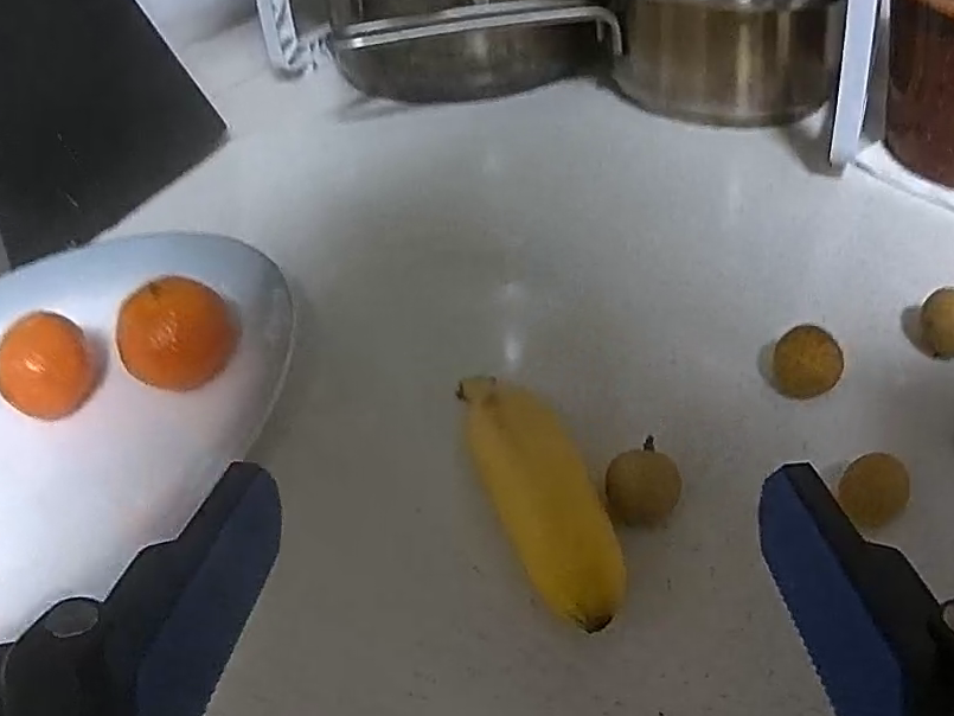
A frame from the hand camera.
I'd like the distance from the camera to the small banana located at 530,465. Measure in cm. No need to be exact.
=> Approximately 21 centimetres.
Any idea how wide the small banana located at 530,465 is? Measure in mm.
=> Somewhere near 29 millimetres.
